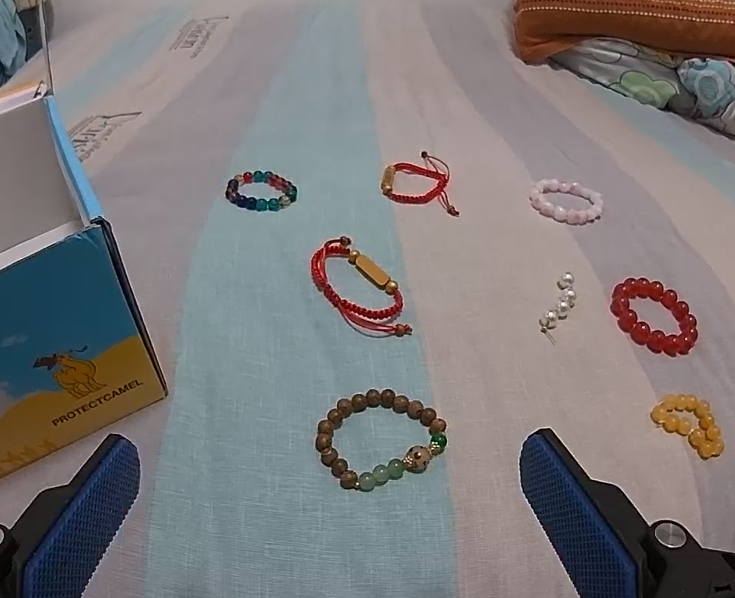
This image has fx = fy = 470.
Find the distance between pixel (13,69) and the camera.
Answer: roughly 34.6 inches
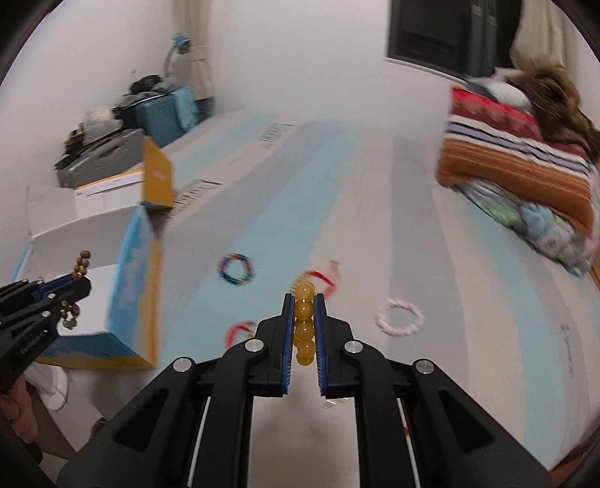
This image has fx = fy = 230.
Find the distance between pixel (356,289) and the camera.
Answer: roughly 14.3 inches
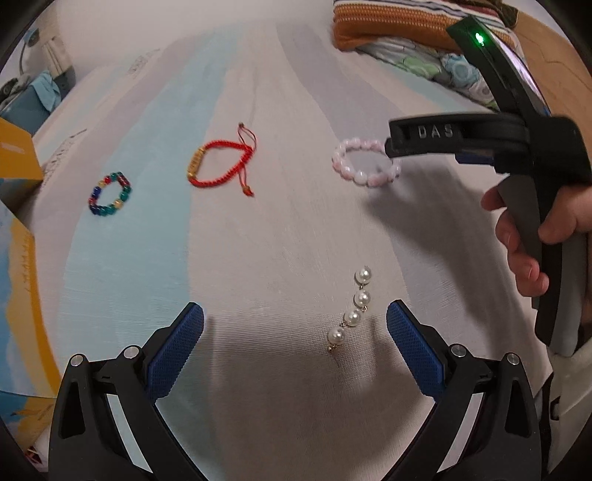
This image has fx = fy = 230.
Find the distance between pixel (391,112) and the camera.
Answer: roughly 11.3 inches
